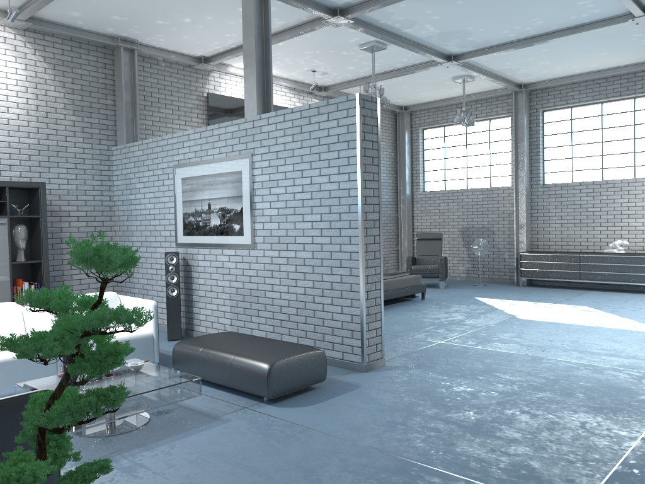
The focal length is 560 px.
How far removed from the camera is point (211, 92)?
29.8 ft

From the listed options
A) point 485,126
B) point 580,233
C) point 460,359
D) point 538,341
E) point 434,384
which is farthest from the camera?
point 485,126

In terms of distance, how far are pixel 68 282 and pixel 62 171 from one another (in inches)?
58.6

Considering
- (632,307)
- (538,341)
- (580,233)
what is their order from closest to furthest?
(538,341) < (632,307) < (580,233)

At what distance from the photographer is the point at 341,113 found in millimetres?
5097

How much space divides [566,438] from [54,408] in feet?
9.81

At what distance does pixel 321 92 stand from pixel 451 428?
8354 millimetres

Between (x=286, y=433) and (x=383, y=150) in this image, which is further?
(x=383, y=150)

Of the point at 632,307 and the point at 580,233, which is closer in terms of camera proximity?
the point at 632,307

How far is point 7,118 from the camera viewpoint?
697 centimetres

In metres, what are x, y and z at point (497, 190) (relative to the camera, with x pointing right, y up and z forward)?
(3.70, 1.10, 11.78)

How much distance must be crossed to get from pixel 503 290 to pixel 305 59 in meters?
5.55

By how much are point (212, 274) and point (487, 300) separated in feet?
16.0

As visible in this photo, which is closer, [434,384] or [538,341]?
[434,384]

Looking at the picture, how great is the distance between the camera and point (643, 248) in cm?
998

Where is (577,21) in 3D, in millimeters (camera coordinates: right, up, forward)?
(3468, 2989, 7584)

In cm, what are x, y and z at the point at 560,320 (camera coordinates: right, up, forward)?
(314, -103, 735)

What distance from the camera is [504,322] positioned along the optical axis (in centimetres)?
726

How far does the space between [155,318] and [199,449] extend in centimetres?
209

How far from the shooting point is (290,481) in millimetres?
2959

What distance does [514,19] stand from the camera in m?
7.45

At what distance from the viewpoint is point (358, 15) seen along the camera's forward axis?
6838 millimetres

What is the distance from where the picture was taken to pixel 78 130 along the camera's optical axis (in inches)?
300
